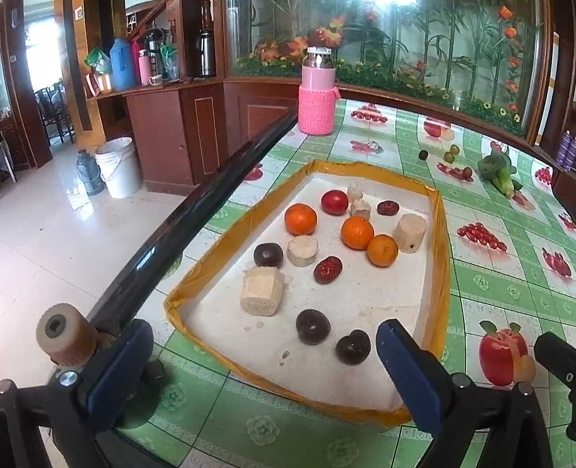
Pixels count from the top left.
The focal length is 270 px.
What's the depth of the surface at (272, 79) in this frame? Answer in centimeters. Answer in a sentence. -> The depth of the surface at (272, 79) is 123.1 cm.
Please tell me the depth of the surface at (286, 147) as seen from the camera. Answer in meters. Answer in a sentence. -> The estimated depth of the surface at (286, 147) from the camera is 0.480 m.
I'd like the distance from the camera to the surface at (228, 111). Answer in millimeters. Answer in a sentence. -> The range from the camera to the surface at (228, 111) is 1409 mm.
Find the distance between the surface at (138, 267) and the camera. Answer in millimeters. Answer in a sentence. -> The depth of the surface at (138, 267) is 242 mm.
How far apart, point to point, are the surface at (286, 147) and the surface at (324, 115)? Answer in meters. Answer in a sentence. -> The vector from the surface at (286, 147) to the surface at (324, 115) has a length of 0.116 m.
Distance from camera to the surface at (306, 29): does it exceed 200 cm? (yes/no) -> No.
